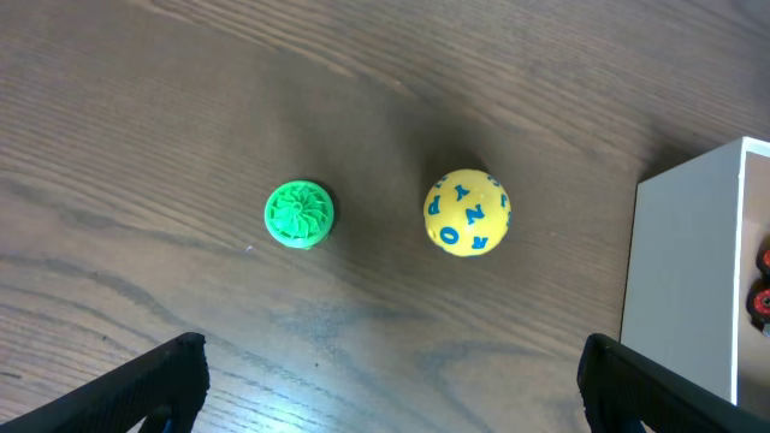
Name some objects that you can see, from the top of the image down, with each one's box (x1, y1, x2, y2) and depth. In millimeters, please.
white box: [621, 137, 770, 417]; 257 mm
yellow ball: [424, 170, 511, 256]; 267 mm
green round plastic object: [265, 180, 334, 249]; 291 mm

